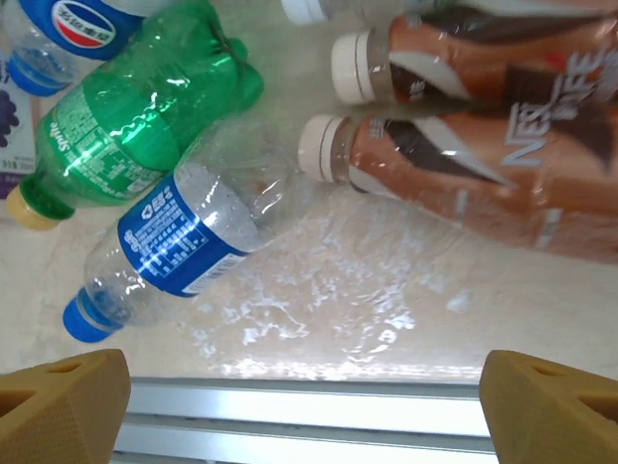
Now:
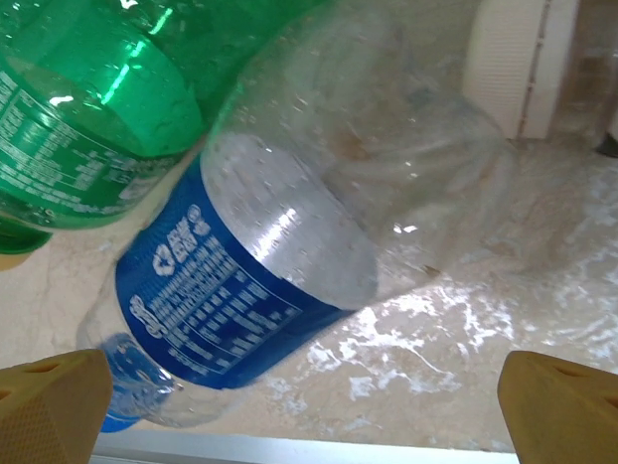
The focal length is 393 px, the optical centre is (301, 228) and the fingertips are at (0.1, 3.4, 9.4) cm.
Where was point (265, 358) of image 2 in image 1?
[189, 271]
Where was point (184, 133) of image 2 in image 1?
[167, 159]
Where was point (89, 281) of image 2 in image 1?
[83, 256]
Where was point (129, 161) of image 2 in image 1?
[139, 168]
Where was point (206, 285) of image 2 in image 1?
[165, 222]
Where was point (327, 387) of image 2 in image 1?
[230, 336]
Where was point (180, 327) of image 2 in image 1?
[148, 244]
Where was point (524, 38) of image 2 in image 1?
[317, 136]
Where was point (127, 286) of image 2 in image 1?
[125, 226]
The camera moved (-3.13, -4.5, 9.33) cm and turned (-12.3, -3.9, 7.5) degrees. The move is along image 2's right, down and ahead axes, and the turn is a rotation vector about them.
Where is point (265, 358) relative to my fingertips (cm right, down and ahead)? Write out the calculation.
Same point in image 1: (189, 271)
Lens distortion: small
Corrected for the turn = (189, 271) rotated by (12.3, 3.9, -7.5) degrees = (219, 199)
Shift in y = 199 - 358 = -159 px
Pixels from centre = 199 - 228 = -29 px
Depth = (focal length * move down - pixels from centre * move ahead) / shift = (393 * (-4.5) - (-29) * 9.33) / (-159) = (-1768.5 - (-270.57)) / (-159) = -1497.93 / (-159) = 9.4 cm
Right of the camera = (x - centre x) * depth / focal length = (265 - 301) * 9.4 / 393 = -0.9 cm
Down from the camera = (y - centre y) * depth / focal length = (358 - 228) * 9.4 / 393 = 3.1 cm
Offset = (right, down, depth) - fingertips = (-0.9, 3.1, 9.4) - (0.1, 3.4, 9.4) = (-1.0, -0.3, 0.0) cm
Would the fingertips close on that exact spot? yes
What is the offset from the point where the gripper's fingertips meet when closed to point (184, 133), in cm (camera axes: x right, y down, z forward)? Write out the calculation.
Same point in image 1: (167, 159)
Lens distortion: small
Corrected for the turn = (167, 159) rotated by (12.3, 3.9, -7.5) degrees = (176, 88)
Shift in y = 88 - 133 = -45 px
Pixels from centre = 88 - 228 = -140 px
Depth = (focal length * move down - pixels from centre * move ahead) / shift = (393 * (-4.5) - (-140) * 9.33) / (-45) = (-1768.5 - (-1306.2)) / (-45) = -462.3 / (-45) = 10.3 cm
Right of the camera = (x - centre x) * depth / focal length = (184 - 301) * 10.3 / 393 = -3.1 cm
Down from the camera = (y - centre y) * depth / focal length = (133 - 228) * 10.3 / 393 = -2.5 cm
Offset = (right, down, depth) - fingertips = (-3.1, -2.5, 10.3) - (0.1, 3.4, 9.4) = (-3.2, -5.9, 0.9) cm
Would the fingertips close on that exact spot? no
